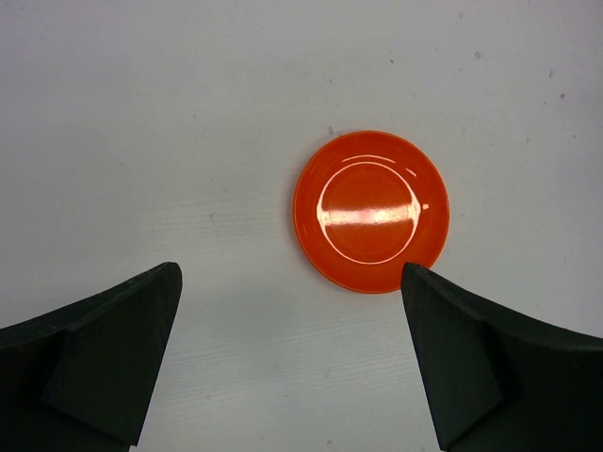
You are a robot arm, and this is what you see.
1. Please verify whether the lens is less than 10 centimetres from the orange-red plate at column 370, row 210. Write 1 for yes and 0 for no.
0
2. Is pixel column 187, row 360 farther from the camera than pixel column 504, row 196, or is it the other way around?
pixel column 504, row 196
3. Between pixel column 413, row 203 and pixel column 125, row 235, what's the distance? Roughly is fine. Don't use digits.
twenty-six centimetres
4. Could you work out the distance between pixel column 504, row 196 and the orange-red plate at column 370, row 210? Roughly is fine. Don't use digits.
fifteen centimetres
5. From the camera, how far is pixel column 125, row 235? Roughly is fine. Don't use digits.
thirty-two centimetres
